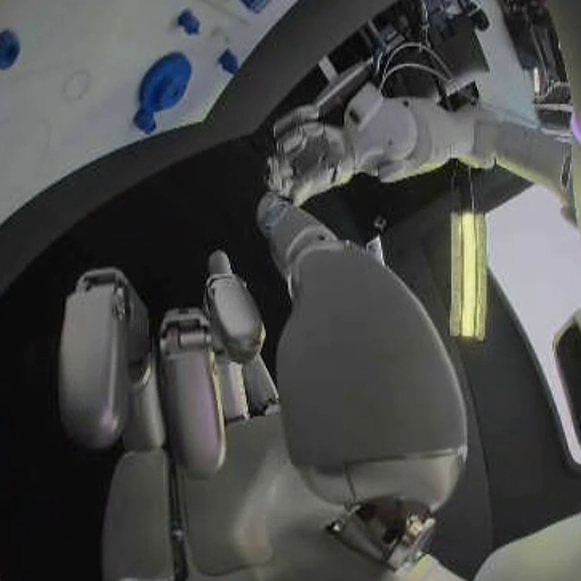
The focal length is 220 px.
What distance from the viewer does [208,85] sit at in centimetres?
23.7

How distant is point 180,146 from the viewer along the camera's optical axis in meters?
0.330

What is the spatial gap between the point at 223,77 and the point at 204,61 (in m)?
0.069

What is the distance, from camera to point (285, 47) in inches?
11.58

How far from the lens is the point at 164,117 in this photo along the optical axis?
215 millimetres

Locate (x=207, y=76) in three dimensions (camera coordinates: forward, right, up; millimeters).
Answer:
(215, -107, 225)

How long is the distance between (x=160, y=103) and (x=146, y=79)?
29mm

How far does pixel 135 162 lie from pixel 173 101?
120 millimetres

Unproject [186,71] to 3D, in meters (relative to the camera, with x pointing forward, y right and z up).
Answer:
(0.160, -0.105, 0.179)

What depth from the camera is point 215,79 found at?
0.235 metres

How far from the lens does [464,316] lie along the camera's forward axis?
571 millimetres

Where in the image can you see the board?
[66,96]

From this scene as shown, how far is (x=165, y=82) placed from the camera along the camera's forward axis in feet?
0.488

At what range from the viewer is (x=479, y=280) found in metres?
0.543

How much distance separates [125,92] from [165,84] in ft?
0.130
